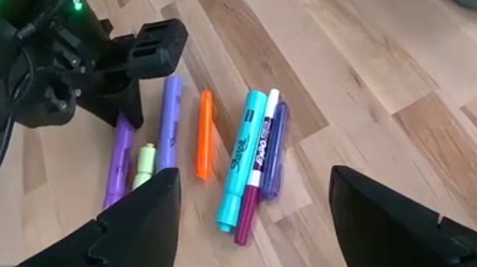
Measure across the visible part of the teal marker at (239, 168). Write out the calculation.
Real size ≈ 12.0 cm
Edges: (223, 230), (259, 92)
Size in the image = √((259 - 223)² + (230 - 92)²) = 143 px
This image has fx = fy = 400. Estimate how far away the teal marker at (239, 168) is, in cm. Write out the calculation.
Depth = focal length · real size / size in the image = 400 · 12.0 / 143 = 33.6 cm
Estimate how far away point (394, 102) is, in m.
0.32
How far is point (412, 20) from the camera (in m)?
0.35
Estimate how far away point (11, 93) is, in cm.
26.1
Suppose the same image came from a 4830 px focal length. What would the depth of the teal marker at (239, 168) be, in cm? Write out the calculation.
Depth = focal length · real size / size in the image = 4830 · 12.0 / 143 = 405.3 cm
